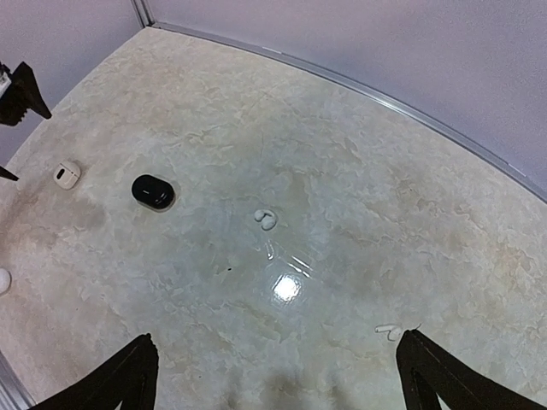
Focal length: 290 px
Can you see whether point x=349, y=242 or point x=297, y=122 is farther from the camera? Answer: point x=297, y=122
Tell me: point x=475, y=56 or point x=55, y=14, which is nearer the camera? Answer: point x=475, y=56
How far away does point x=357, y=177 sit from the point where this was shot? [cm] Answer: 38.8
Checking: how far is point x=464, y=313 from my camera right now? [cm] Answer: 30.0
